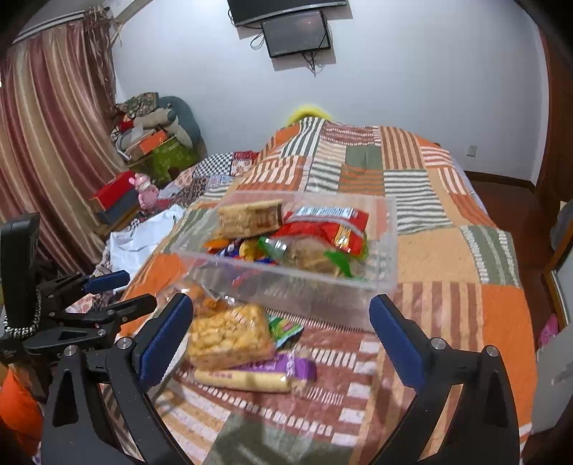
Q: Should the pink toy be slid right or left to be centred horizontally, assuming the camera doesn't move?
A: Right
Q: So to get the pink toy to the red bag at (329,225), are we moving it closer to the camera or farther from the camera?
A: Closer
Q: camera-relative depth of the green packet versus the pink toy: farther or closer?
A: Closer
